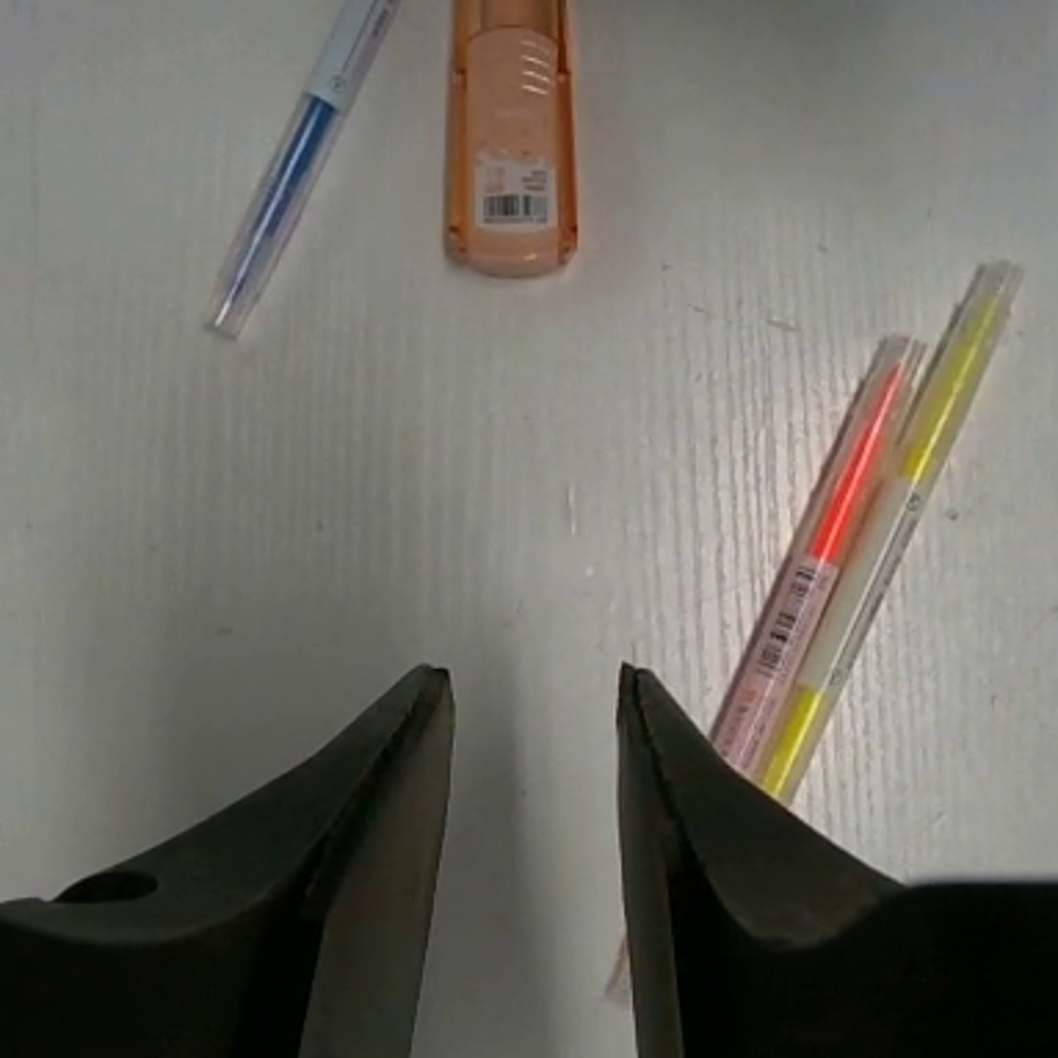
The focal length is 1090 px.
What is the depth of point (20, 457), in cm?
23.2
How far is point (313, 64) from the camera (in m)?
0.23
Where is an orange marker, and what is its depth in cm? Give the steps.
Position in the image: (512, 89)
Edges: (451, 87), (573, 87)
Size in pixels = 573 - 451 = 122 px
Physical size ≈ 2.6 cm
Depth = focal length × physical size / size in pixels = 1090 × 2.6 / 122 = 23.2 cm
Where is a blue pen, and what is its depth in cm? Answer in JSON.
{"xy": [319, 131], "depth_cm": 23.4}
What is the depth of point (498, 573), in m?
0.23
